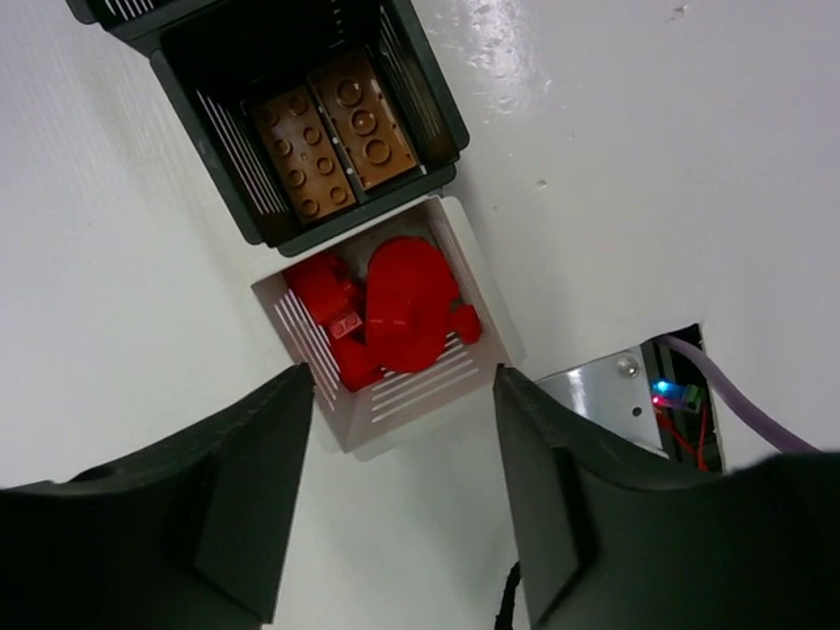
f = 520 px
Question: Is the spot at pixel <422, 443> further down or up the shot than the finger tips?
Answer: down

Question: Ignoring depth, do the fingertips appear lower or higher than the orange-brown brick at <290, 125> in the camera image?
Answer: lower

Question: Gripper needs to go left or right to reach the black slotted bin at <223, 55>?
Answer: left

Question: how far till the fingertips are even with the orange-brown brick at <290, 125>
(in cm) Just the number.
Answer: 15.6

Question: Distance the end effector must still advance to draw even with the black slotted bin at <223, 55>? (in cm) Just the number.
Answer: 11.9

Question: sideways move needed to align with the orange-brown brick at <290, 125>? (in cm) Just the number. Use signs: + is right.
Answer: -5.9

